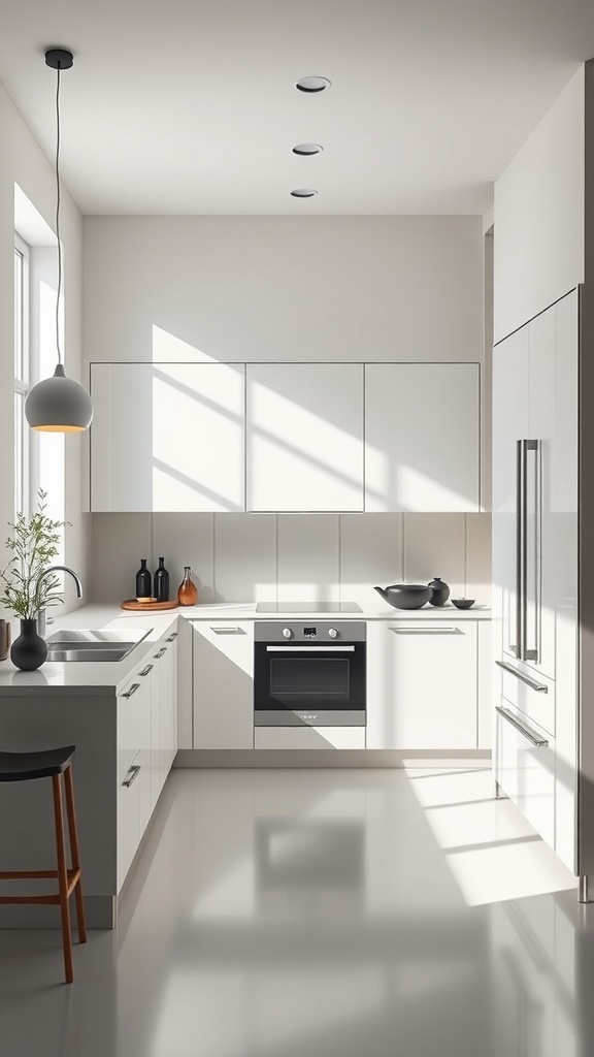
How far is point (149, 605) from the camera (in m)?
5.426
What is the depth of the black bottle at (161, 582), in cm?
566.4
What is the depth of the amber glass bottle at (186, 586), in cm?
561.7
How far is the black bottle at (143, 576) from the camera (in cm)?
566.4
